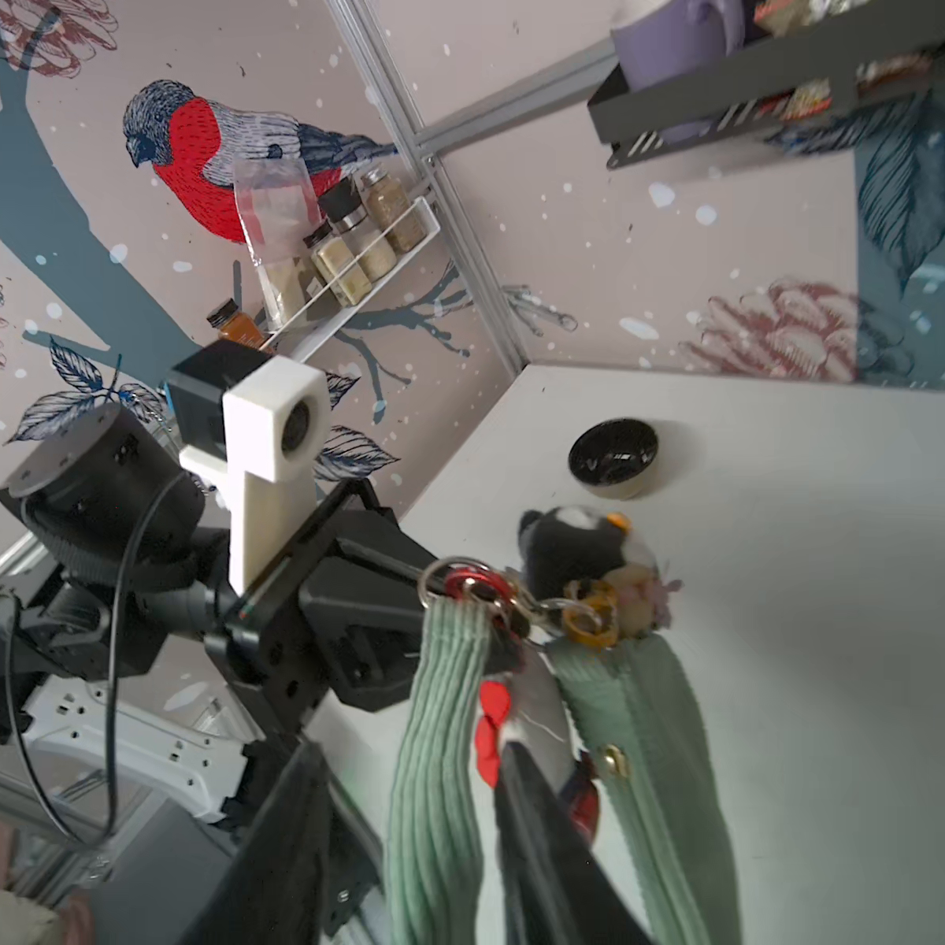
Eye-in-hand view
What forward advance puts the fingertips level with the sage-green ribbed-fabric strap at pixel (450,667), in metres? 0.048
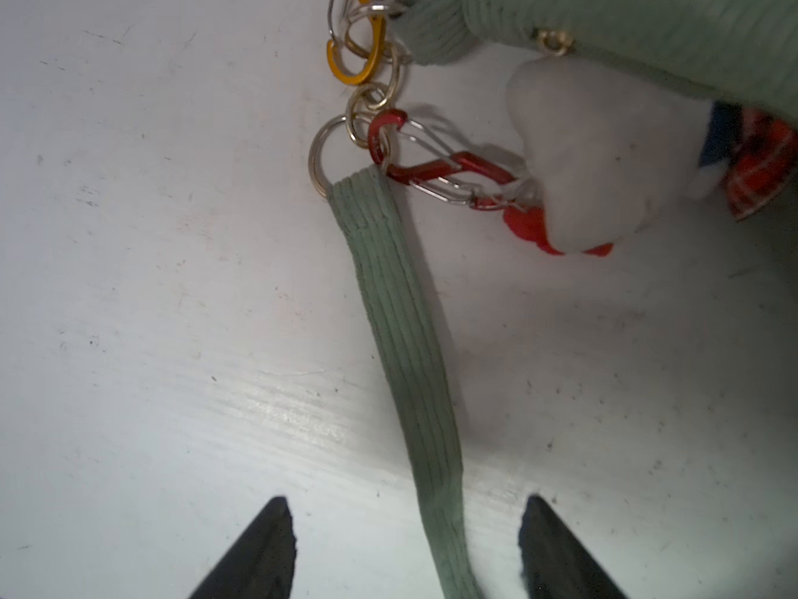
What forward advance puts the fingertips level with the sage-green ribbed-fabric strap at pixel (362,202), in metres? 0.071
